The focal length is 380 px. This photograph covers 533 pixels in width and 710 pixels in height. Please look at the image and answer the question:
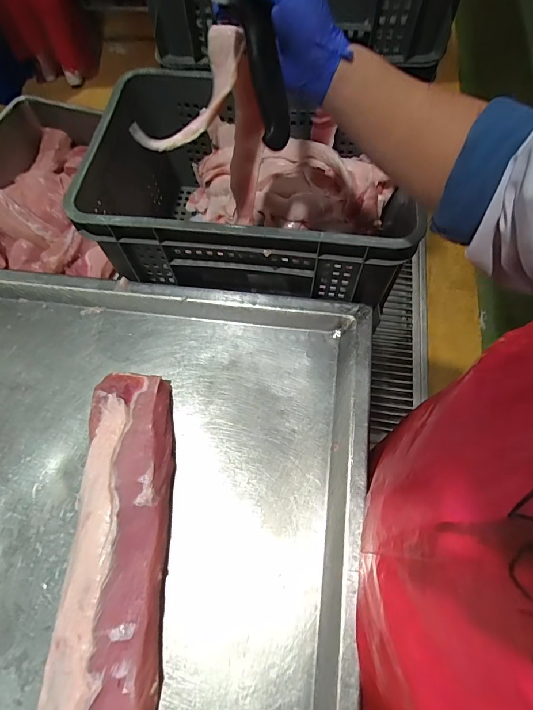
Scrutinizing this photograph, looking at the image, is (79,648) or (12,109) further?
(12,109)

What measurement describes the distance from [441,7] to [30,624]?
115.5cm

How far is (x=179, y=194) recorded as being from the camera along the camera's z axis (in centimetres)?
88.2

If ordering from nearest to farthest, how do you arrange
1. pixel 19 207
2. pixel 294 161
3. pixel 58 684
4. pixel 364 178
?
pixel 58 684 → pixel 364 178 → pixel 294 161 → pixel 19 207

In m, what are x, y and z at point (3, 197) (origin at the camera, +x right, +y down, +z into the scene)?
(-0.720, -0.431, 1.053)

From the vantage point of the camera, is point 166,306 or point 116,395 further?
point 166,306

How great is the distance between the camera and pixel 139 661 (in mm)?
444

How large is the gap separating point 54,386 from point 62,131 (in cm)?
103.8

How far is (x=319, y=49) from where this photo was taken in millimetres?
352

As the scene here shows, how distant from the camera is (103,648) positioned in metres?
0.440

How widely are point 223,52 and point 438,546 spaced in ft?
1.715

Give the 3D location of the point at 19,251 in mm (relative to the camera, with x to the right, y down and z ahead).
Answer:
(-696, -293, 1082)

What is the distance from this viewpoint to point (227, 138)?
741 mm

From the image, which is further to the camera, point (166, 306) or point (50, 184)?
point (50, 184)

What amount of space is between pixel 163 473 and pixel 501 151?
0.530 m

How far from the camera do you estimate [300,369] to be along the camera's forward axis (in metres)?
0.617

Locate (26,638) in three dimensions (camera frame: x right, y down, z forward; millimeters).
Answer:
(-309, 364, 493)

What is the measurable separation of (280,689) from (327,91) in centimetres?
66.6

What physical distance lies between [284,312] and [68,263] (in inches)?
29.35

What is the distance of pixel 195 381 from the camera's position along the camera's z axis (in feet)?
2.031

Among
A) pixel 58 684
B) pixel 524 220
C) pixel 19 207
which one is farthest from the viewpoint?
pixel 19 207

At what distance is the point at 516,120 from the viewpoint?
0.339 m

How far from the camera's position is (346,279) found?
2.035 feet
